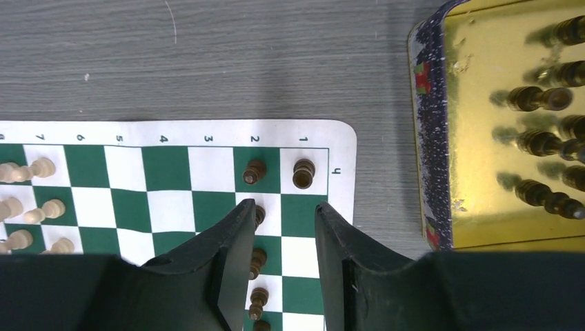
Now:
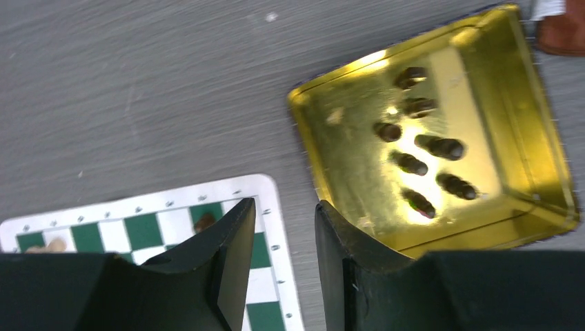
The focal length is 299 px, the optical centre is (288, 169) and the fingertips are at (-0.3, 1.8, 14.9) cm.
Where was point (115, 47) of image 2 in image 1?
out of view
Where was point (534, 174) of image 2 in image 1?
out of view
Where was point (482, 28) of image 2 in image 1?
out of view
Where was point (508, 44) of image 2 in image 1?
out of view
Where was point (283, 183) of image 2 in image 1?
[365, 139]
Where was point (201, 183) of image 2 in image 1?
[257, 119]
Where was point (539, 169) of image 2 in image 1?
out of view
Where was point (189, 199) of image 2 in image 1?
[237, 137]
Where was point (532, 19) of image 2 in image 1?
out of view
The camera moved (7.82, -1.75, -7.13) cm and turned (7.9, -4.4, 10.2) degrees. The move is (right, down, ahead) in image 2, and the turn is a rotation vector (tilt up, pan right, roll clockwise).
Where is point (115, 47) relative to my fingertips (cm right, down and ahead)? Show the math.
In image 1: out of view, so can't triangulate
Depth by eye ≈ 29.8 cm
Right of the camera ≈ -17.5 cm
Down from the camera ≈ -12.3 cm
Offset = (right, down, depth) - fingertips = (-17.5, -12.3, 29.8) - (-0.3, 1.8, 14.9) = (-17.2, -14.1, 14.9) cm
Is that point where the fingertips would close? no
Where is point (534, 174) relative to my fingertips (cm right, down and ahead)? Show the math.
In image 1: out of view, so can't triangulate
Depth by eye ≈ 24.6 cm
Right of the camera ≈ 20.5 cm
Down from the camera ≈ 0.5 cm
Offset = (right, down, depth) - fingertips = (20.5, 0.5, 24.6) - (-0.3, 1.8, 14.9) = (20.8, -1.3, 9.7) cm
Is that point where the fingertips would close? no
